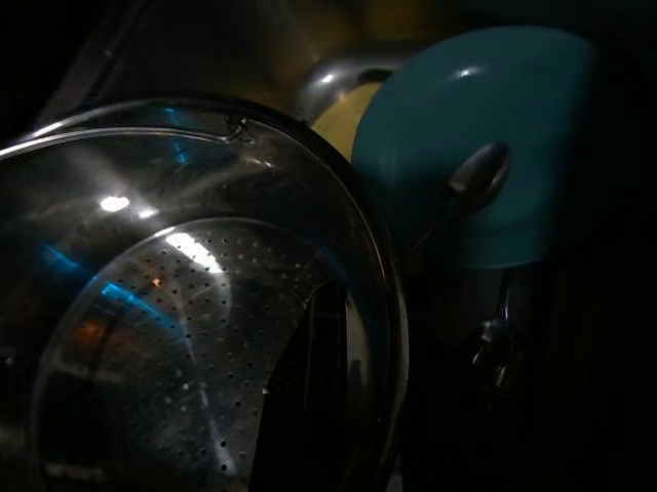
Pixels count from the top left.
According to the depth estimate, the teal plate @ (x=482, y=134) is 0.346 m from the camera.
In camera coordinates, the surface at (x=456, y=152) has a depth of 0.351 m.
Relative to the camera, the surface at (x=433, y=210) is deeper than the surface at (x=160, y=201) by 0.169 m.
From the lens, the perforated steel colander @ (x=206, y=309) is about 0.159 m away.
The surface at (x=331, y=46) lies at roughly 0.427 m from the camera.
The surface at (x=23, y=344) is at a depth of 0.156 m.
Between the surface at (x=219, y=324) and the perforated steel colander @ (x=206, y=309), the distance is 0.009 m.
